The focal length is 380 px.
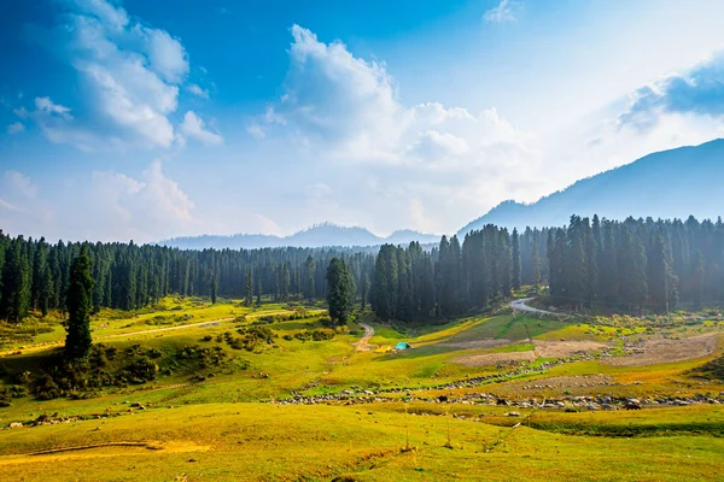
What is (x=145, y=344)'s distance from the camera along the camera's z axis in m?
62.3

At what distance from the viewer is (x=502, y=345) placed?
2849 inches

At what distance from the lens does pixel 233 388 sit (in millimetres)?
51656

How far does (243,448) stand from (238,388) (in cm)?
3010

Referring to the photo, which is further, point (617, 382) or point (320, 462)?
point (617, 382)

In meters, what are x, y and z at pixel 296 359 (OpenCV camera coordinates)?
(-11.98, 21.65, 68.44)

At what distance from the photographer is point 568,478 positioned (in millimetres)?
17672

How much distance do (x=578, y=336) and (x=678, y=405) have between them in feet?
135

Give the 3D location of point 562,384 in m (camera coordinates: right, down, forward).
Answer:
(24.94, 17.90, 46.66)

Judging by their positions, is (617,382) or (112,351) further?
(112,351)

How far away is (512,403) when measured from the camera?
40.4 metres

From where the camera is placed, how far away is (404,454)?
22.1 metres

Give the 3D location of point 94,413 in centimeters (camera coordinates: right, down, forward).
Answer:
(-2943, 1907, 4138)

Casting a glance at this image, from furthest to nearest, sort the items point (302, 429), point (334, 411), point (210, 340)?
1. point (210, 340)
2. point (334, 411)
3. point (302, 429)

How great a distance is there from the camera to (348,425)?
28.7 metres

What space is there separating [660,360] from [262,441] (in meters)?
59.7

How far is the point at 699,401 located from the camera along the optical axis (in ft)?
124

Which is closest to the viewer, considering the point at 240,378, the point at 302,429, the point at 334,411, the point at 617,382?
the point at 302,429

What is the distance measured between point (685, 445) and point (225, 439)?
2961cm

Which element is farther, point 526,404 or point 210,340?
point 210,340

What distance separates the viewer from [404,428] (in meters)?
29.7

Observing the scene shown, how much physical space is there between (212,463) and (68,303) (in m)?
52.1

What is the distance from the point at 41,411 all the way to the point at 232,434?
107 feet
